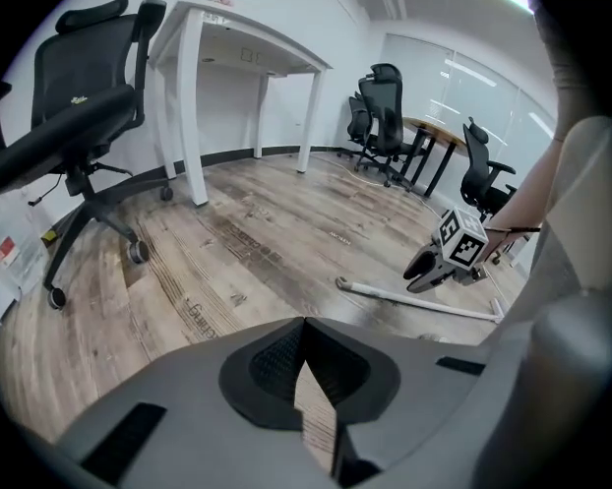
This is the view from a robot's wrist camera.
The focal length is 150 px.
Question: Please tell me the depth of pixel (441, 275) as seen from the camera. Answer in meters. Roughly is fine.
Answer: 0.23m

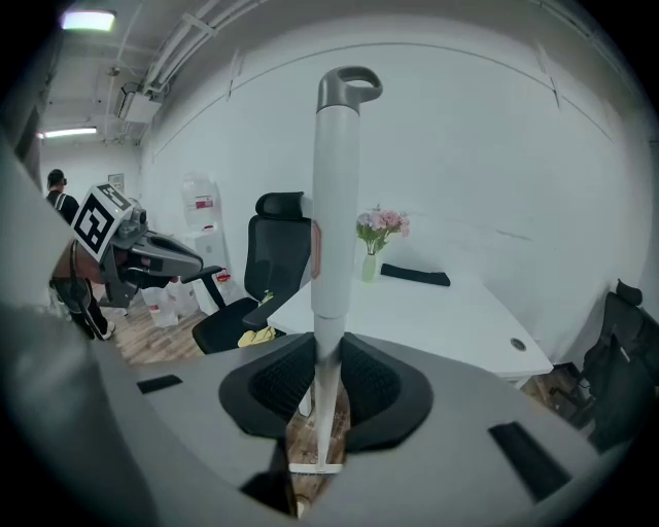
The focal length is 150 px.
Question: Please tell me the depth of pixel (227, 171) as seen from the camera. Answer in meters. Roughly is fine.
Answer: 1.02m

